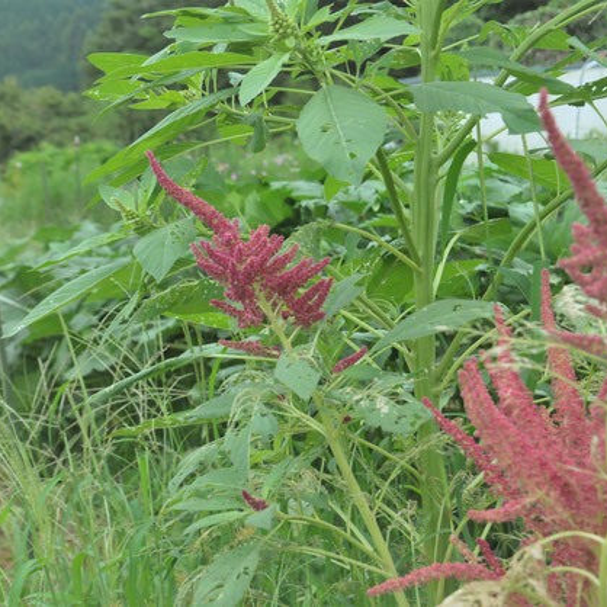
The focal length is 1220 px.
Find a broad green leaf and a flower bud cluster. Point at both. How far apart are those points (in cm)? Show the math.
Broad green leaf: at (183, 64), depth ≈ 158.8 cm
Flower bud cluster: at (253, 266), depth ≈ 148.5 cm
Offset across the image ≈ 28.4 cm
Depth offset = 158.8 - 148.5 = 10.3 cm
Straight-line distance = √(offset across the image² + depth offset²) = √(28.4² + 10.3²) = 30.2 cm
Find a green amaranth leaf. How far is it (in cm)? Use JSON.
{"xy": [478, 102], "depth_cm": 153.7}
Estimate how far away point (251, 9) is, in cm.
155.6
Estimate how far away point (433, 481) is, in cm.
183.3
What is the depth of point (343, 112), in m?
1.528
